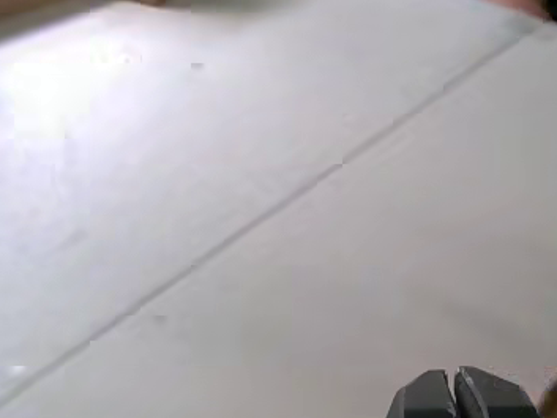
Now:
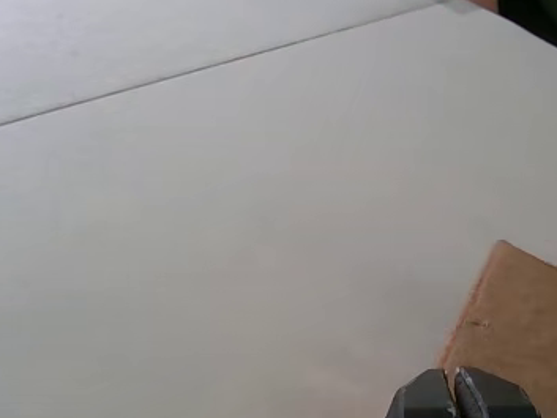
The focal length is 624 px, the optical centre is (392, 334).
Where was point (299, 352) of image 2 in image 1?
hidden
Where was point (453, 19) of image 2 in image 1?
[542, 47]
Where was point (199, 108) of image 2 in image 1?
[347, 200]
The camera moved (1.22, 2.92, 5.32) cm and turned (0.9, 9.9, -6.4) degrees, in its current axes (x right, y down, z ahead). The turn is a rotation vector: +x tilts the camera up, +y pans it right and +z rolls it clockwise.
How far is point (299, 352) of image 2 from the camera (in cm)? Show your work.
Same point in image 1: hidden, so can't triangulate
Estimated depth ≈ 19.0 cm
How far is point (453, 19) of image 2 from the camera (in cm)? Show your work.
Same point in image 1: (542, 47)
Lens distortion: small
Corrected for the turn = (542, 47) rotated by (-0.9, -9.9, 6.4) degrees = (460, 79)
Shift in y = 79 - 19 = 60 px
Pixels from centre = 79 - 334 = -255 px
Depth = (focal length × move down - pixels from centre × move ahead) / shift = (624 × 2.92 - (-255) × 5.32) / 60 = (1822.08 - (-1356.6)) / 60 = 3178.68 / 60 = 53.0 cm
